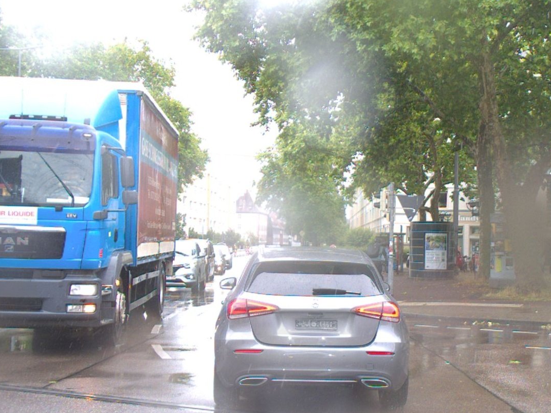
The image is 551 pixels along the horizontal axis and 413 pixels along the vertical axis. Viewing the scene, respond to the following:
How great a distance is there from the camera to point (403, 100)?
40.8 meters

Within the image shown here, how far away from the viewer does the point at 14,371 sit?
10.6 meters

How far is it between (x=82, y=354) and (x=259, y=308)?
4757 millimetres

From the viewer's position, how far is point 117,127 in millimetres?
13007

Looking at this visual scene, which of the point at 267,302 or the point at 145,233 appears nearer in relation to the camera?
the point at 267,302

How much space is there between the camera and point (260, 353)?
22.4ft

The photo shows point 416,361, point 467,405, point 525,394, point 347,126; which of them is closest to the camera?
point 416,361

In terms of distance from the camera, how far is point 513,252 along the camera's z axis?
2730 cm

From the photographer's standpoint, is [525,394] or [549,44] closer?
[525,394]

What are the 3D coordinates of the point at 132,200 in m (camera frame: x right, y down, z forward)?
(-1.90, -0.08, 11.22)

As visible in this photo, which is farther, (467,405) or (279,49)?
(279,49)

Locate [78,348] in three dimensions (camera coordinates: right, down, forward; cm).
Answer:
(-256, 176, 1090)

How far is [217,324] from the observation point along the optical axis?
6855 millimetres

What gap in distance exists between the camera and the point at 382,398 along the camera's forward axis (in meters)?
6.76

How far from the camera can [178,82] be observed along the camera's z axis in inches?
2867

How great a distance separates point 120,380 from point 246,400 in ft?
7.87

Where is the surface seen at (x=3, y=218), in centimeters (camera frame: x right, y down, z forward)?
(-348, 15, 1083)

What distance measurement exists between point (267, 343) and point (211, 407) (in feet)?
2.18

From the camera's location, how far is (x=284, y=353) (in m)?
6.84

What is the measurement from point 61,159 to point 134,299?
96.3 inches

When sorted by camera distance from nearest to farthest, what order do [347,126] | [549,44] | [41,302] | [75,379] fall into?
[75,379]
[41,302]
[549,44]
[347,126]

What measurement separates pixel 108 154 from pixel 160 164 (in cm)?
432

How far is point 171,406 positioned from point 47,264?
4.29 meters
